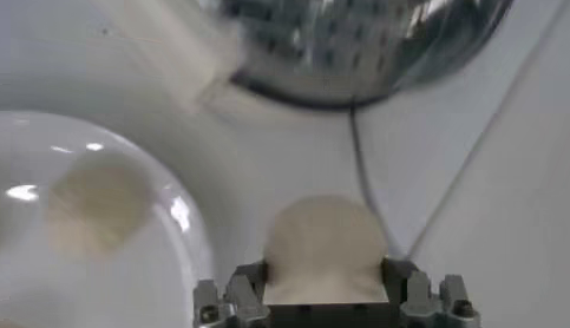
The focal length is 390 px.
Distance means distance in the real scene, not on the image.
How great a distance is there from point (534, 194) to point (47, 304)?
68.0cm

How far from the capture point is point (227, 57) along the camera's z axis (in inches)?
9.62

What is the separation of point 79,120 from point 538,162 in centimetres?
65.5

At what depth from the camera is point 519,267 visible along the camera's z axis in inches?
23.37

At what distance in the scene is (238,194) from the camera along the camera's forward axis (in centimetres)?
44.8

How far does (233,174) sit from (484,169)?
1.259 ft

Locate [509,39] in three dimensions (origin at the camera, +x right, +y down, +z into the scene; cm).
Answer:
(35.3, -19.6, 59.6)

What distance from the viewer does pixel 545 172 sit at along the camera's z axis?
24.37 inches

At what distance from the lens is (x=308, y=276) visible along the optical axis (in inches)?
8.84

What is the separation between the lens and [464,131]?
0.561 metres

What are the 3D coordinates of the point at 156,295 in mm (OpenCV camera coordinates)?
(-134, 138, 413)

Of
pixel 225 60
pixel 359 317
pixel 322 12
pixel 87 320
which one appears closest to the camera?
pixel 359 317

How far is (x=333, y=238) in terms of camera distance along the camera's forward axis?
0.233m

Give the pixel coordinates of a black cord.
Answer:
(361, 172)

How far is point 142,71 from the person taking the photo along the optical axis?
41.9 centimetres

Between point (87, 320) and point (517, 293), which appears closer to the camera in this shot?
point (87, 320)

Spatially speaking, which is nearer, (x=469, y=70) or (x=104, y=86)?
(x=104, y=86)

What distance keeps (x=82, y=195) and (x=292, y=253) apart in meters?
0.259
